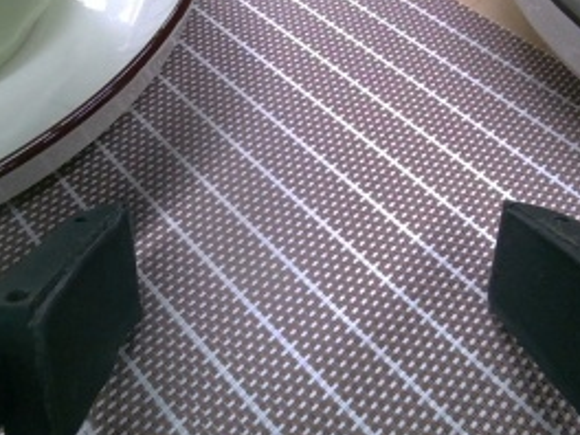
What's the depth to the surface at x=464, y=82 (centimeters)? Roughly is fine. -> 14
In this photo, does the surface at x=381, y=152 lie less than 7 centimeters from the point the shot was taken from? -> No
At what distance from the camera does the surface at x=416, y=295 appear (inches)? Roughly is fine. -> 4
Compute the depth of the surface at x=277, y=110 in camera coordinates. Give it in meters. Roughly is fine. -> 0.13
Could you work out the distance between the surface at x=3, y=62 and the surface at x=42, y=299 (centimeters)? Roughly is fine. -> 9
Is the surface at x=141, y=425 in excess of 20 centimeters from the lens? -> No
